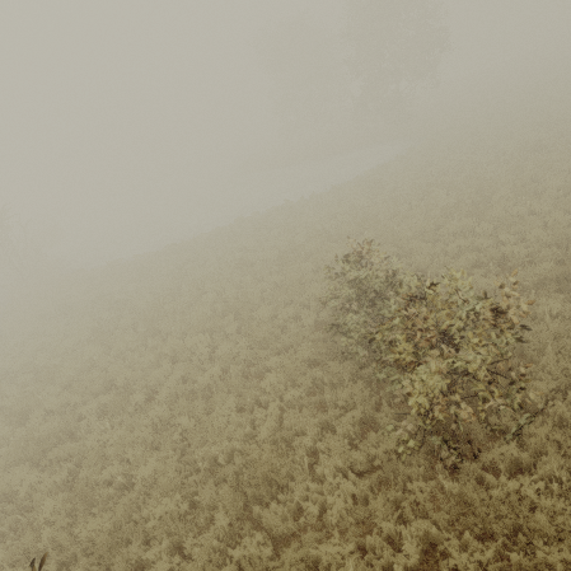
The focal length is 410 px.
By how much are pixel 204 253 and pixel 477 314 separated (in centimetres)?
1553

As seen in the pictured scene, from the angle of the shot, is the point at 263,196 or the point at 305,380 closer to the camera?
the point at 305,380

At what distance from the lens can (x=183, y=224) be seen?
3104 cm

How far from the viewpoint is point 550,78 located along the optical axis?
3298 cm

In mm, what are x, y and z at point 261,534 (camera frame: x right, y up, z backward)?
(-358, -3678, -5810)

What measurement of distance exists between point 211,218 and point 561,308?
24.9 meters

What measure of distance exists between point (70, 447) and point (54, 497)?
1242mm

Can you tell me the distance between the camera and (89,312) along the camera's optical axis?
1727cm

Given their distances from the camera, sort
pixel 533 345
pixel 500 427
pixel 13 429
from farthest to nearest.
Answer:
pixel 13 429 > pixel 533 345 > pixel 500 427

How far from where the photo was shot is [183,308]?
14578mm

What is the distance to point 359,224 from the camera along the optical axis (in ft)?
54.5

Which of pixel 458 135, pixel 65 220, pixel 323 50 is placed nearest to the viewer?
pixel 458 135

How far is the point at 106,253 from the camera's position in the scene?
30.2m

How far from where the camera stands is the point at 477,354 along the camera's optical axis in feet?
17.8

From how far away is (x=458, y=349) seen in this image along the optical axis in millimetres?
5939

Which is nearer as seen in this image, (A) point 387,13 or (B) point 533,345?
(B) point 533,345

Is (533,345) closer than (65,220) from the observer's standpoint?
Yes

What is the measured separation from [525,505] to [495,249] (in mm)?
7046

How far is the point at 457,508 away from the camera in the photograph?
509 centimetres
